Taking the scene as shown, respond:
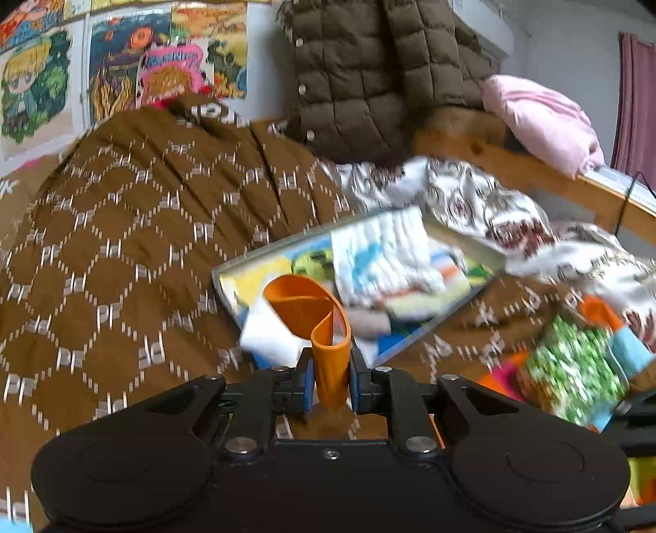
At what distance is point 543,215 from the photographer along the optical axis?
0.464 m

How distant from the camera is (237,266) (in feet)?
1.428

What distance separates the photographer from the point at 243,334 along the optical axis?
0.956ft

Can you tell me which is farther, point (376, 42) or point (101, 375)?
point (376, 42)

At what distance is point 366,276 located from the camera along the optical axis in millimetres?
344

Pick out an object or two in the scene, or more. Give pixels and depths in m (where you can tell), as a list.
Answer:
- wooden bed rail (533, 168): 0.483 m
- grey tray (224, 276): 0.422 m
- puffy brown jacket (369, 74): 0.639 m
- soft orange band (308, 308)

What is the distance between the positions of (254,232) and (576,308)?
47.8 cm

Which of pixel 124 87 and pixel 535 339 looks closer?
pixel 535 339

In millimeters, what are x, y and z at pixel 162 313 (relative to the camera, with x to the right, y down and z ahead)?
(-185, 35, 300)

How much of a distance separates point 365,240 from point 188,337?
0.240 m

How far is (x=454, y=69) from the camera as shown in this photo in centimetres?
50.6

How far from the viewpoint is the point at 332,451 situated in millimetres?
59

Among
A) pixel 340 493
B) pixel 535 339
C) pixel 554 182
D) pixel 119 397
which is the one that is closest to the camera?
pixel 340 493

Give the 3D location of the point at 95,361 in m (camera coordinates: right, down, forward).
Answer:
(-0.241, 0.081, 0.237)

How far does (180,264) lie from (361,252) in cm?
24.6

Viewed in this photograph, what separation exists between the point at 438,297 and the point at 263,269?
0.835 feet

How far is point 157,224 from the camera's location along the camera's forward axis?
38.5 centimetres

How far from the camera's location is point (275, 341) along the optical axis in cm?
29.7
